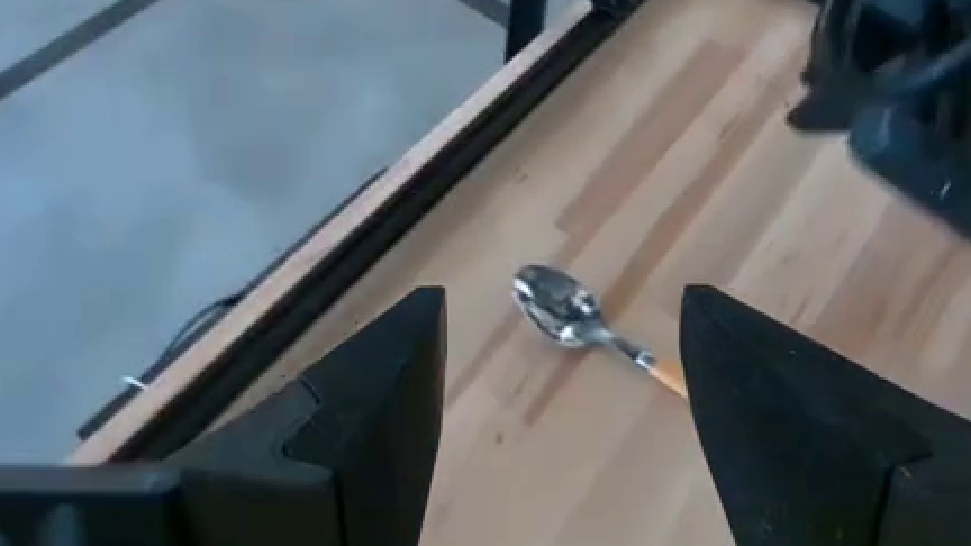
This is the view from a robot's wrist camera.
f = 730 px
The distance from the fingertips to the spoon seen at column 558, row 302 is 346 mm.
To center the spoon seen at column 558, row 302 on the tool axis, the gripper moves 21 mm right and 161 mm down.
